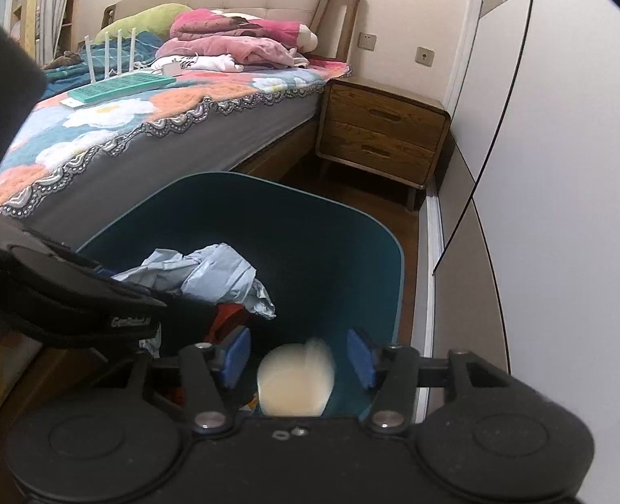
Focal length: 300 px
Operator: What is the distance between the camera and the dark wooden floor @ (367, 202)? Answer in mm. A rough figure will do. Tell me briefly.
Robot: About 1201 mm.
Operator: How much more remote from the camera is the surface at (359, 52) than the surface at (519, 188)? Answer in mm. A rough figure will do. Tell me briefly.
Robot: My estimate is 830 mm.
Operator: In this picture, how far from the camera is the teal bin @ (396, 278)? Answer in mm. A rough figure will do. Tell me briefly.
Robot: 212 mm from the camera.
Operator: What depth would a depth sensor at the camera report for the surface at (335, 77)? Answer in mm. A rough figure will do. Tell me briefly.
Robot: I'd say 1048 mm.
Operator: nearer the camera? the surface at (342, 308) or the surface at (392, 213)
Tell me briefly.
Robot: The surface at (342, 308) is the nearer one.
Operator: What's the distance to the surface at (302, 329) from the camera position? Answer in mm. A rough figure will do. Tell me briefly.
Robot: Its depth is about 354 mm.
